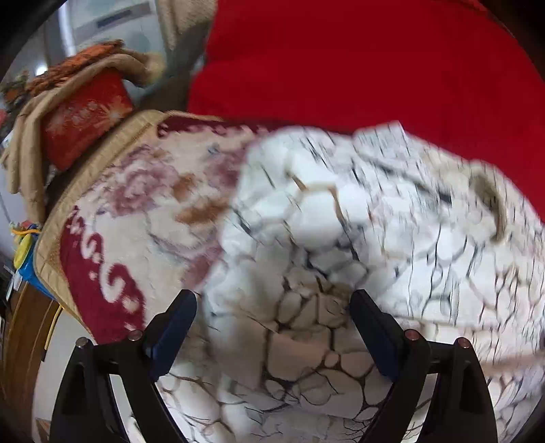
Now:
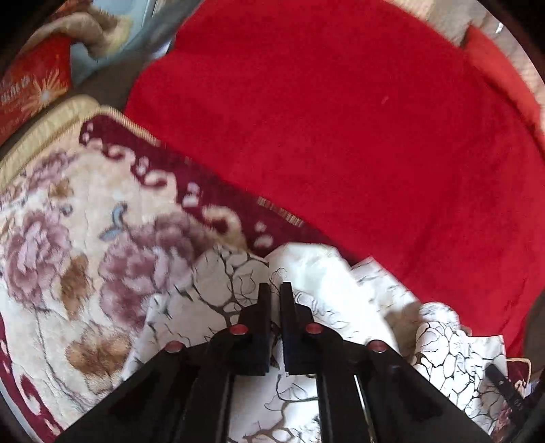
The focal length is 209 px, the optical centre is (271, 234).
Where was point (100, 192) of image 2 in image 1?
[192, 146]
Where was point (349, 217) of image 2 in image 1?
[382, 120]
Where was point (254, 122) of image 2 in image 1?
[292, 83]
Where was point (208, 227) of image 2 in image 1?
hidden
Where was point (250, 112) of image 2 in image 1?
[286, 78]
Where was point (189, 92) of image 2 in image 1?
[237, 81]
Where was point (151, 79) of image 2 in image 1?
[201, 84]
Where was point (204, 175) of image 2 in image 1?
[269, 121]
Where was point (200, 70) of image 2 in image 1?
[238, 66]
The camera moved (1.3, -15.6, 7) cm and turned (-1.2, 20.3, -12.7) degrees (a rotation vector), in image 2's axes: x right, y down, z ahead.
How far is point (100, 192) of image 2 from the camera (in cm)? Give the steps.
Match in image 1: (192, 146)
Lens distortion: too large to triangulate
Depth by eye ≈ 20.7 cm
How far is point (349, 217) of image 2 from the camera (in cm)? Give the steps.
Match in image 1: (382, 120)
Lens distortion: too large to triangulate
Depth by eye ≈ 29.2 cm
